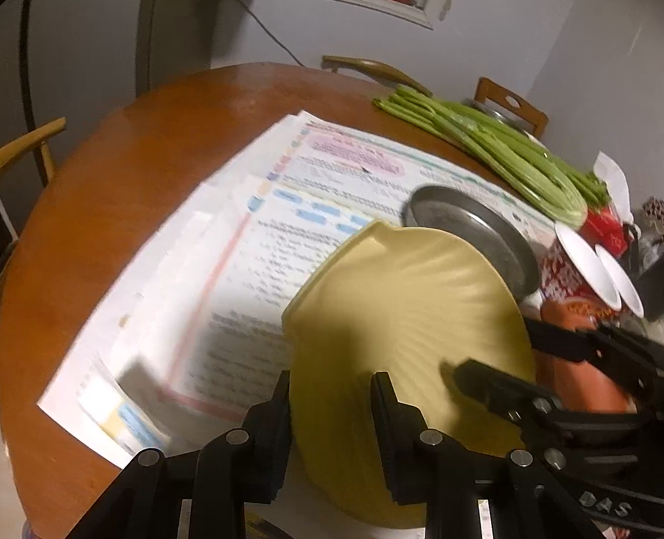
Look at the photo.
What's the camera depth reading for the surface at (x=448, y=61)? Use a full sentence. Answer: From the viewpoint of this photo, the surface at (x=448, y=61) is 1.086 m away.
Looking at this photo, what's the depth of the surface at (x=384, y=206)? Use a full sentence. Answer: From the lens, the surface at (x=384, y=206) is about 0.254 m away.
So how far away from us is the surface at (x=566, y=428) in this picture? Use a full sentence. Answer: By my estimate, the surface at (x=566, y=428) is 0.072 m from the camera.
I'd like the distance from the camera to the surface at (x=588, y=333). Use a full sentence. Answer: In this image, the depth of the surface at (x=588, y=333) is roughly 0.125 m.
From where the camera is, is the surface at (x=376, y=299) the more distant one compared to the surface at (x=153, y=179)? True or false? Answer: false
